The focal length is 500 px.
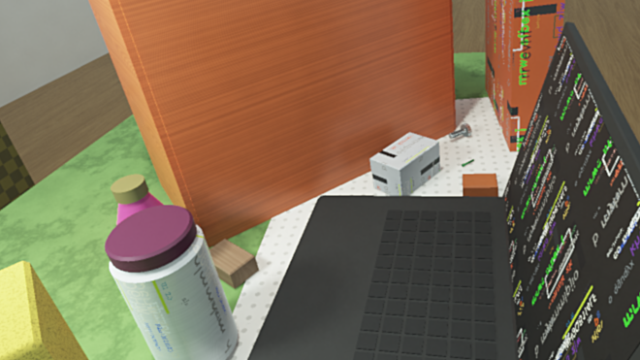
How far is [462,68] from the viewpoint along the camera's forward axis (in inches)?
35.74

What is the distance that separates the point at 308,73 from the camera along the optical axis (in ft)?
1.831

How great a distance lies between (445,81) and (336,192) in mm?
212

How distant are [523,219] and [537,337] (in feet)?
0.420

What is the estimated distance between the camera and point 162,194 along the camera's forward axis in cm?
70.6

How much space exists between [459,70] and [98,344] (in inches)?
28.12

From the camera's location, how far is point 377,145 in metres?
0.652

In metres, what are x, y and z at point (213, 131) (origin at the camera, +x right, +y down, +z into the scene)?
(-0.111, -0.051, 0.530)

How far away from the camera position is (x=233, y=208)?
1.904ft

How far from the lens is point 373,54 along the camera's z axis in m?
0.591

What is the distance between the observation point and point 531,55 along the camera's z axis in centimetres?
57.3

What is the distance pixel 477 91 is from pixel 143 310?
2.062ft

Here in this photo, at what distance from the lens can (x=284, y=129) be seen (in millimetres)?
572

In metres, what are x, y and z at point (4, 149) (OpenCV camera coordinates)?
(-0.998, -0.097, 1.640)

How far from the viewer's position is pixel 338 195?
0.609 metres

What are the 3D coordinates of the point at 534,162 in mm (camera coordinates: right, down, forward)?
(193, -16, 443)

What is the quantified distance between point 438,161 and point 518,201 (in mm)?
163
